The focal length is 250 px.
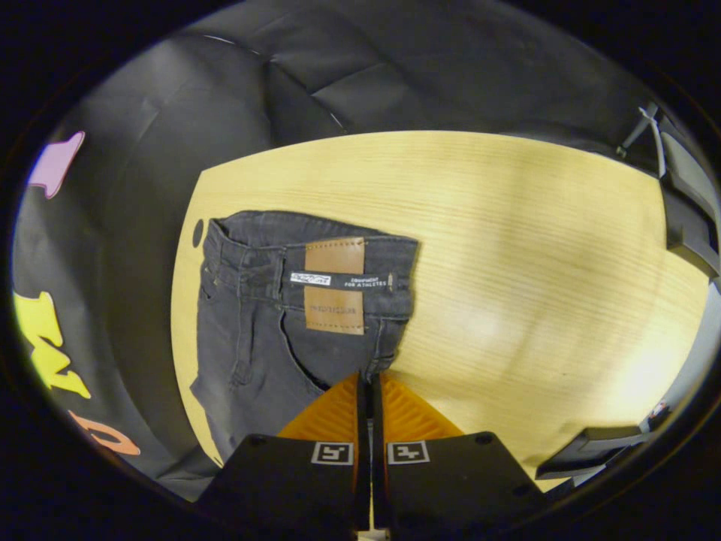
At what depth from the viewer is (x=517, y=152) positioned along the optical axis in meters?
0.123

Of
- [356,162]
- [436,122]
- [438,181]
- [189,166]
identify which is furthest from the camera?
[436,122]

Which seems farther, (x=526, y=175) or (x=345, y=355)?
(x=345, y=355)

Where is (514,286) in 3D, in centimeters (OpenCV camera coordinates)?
(9.2, 1.0, 12.3)

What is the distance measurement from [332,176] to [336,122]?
0.571 meters

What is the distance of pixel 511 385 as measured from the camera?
0.115m

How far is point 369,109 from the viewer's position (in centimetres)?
54.9

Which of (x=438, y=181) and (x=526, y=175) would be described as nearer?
(x=526, y=175)

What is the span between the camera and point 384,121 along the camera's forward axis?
0.595m

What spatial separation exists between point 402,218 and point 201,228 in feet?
1.283

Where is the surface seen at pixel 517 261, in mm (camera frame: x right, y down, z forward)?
(94, -7, 123)

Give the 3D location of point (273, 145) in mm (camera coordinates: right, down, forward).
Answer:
(-244, -396, 559)

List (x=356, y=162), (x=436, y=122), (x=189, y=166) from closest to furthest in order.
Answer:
1. (x=356, y=162)
2. (x=189, y=166)
3. (x=436, y=122)

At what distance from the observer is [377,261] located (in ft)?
0.547

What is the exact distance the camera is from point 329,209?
8.11 inches

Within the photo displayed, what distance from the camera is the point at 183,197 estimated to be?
44.2cm

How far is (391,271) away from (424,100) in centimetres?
65.2

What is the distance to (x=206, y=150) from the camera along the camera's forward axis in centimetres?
43.3

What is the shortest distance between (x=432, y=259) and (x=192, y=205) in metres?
0.540

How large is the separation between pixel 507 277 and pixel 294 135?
71.1 centimetres

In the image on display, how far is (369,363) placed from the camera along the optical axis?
0.162 meters

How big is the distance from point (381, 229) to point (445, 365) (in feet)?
0.387

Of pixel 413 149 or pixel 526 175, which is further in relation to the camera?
pixel 413 149
